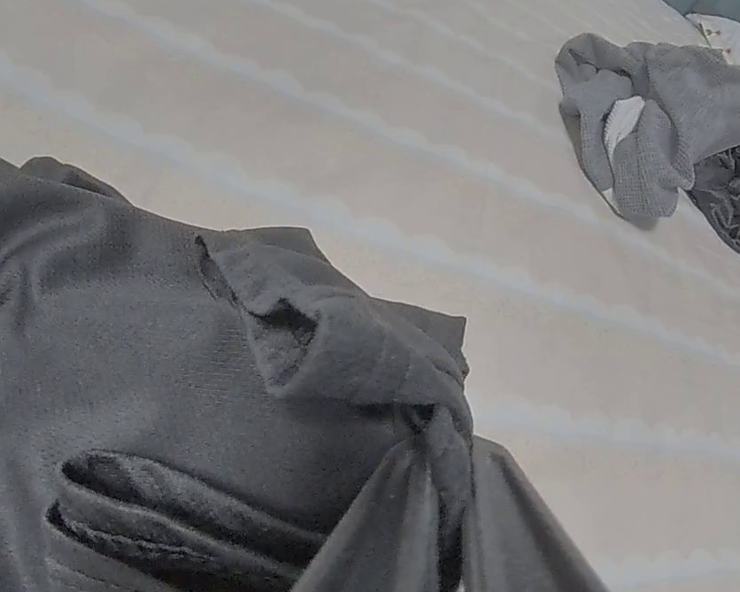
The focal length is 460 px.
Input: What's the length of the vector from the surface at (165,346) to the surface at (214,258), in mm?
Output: Roughly 38mm
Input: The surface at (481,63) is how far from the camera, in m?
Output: Roughly 0.344m
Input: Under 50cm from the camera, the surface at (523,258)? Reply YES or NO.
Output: YES
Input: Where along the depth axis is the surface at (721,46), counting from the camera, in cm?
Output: Roughly 76.4cm
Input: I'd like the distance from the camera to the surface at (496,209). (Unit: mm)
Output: Roughly 273mm
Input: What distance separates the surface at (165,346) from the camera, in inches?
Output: Roughly 6.0in
